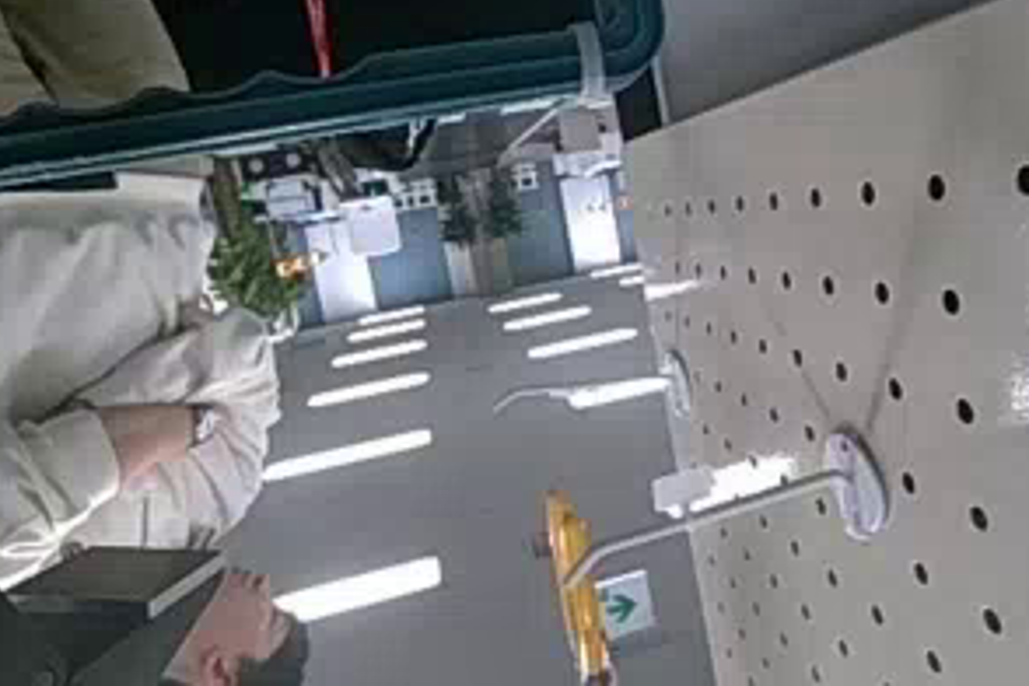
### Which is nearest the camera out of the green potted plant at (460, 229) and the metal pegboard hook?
the metal pegboard hook

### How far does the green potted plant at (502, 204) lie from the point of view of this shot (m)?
around 6.482 m

